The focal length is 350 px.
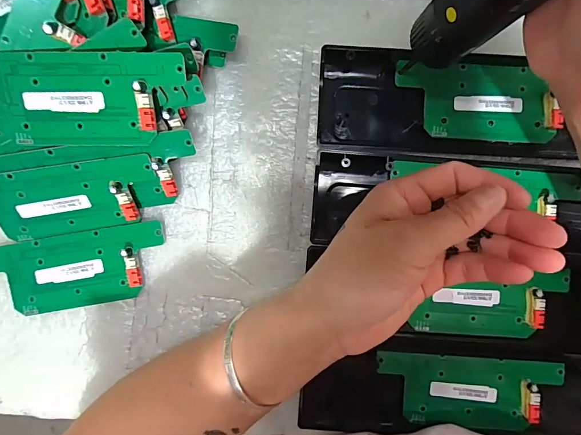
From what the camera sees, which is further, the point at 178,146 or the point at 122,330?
the point at 122,330

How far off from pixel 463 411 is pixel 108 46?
0.35 meters

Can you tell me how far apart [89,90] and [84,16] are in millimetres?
49

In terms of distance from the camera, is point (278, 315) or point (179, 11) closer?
point (278, 315)

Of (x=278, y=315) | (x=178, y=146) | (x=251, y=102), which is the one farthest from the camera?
(x=251, y=102)

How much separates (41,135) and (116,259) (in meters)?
0.10

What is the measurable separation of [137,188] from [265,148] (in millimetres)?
96

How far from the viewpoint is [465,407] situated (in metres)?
0.25

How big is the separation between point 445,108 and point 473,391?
0.684 ft

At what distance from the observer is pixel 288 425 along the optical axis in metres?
0.27

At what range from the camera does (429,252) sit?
0.523 ft

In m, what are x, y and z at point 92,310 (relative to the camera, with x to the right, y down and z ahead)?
(-0.146, 0.068, 0.266)

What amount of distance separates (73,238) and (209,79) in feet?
0.50

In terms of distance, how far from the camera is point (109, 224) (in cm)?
26.0

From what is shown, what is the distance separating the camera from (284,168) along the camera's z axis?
0.26 m

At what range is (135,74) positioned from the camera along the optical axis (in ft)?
0.70

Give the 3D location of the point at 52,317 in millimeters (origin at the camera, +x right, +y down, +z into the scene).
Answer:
(-176, 75, 270)

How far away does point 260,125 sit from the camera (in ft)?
0.85

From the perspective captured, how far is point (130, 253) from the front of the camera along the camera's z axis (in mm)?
259

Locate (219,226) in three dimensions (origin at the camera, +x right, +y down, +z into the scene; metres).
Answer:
(-0.053, 0.007, 0.265)

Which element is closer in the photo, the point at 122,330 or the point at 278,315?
the point at 278,315

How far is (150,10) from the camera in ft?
0.79

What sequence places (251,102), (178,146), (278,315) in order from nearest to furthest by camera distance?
(278,315), (178,146), (251,102)
